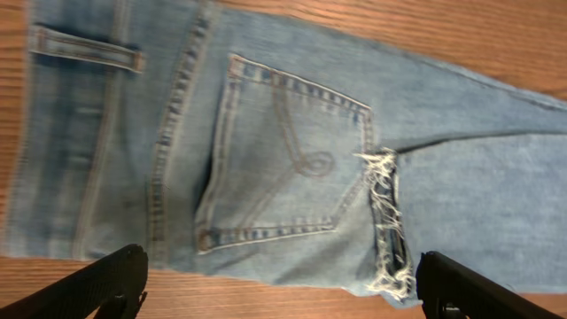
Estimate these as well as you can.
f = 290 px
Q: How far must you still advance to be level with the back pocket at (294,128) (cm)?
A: 15.8 centimeters.
